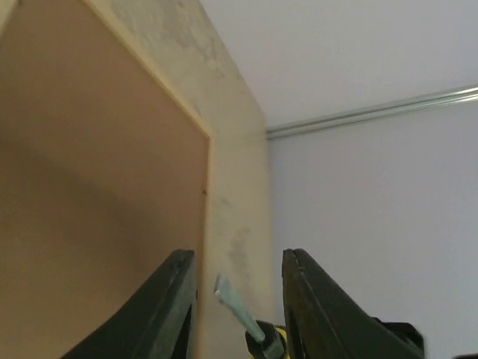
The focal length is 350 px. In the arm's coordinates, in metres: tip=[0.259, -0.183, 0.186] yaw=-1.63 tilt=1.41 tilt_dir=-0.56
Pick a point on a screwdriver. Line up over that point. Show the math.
Screwdriver: pixel (266, 343)
Going straight down, the gripper lands: left of the picture
Offset right in the picture ≈ 0.048 m
Offset up in the picture ≈ -0.014 m
Picture right, in the arm's axes = (cos(yaw), sin(yaw)) = (cos(-1.63), sin(-1.63)) = (-0.059, -0.998)
Picture up, in the arm's axes = (-sin(yaw), cos(yaw)) = (0.998, -0.059)
Move = offset right * picture right + offset up * picture up = 0.048 * (-0.059, -0.998) + (-0.014) * (0.998, -0.059) = (-0.017, -0.047) m
Target = tip + move = (0.259, -0.183) + (-0.017, -0.047) = (0.242, -0.230) m
Distance to move = sqrt((-0.017)^2 + (-0.047)^2) = 0.050 m
Lined up before moving (within 0.02 m)? 0.050 >= 0.02, so no
